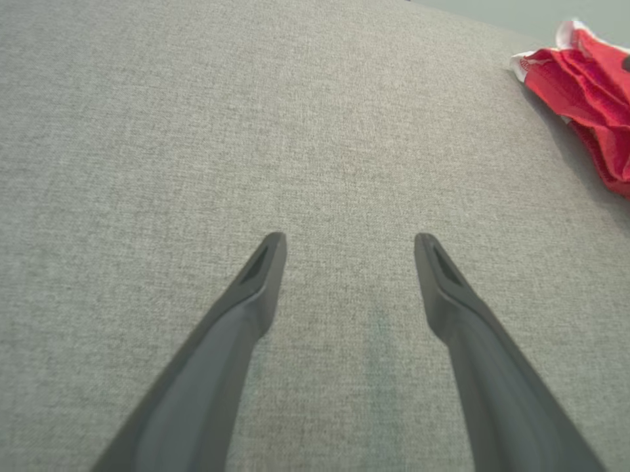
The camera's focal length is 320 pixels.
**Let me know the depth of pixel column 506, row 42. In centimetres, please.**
30 cm

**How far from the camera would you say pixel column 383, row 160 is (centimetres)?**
17 cm

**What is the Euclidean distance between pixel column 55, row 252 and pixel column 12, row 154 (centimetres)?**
6 cm

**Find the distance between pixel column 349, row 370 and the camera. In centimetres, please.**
12 cm

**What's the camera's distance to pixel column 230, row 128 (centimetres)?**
17 cm

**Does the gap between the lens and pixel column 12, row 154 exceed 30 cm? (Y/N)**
N

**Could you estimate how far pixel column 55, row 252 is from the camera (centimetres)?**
13 cm

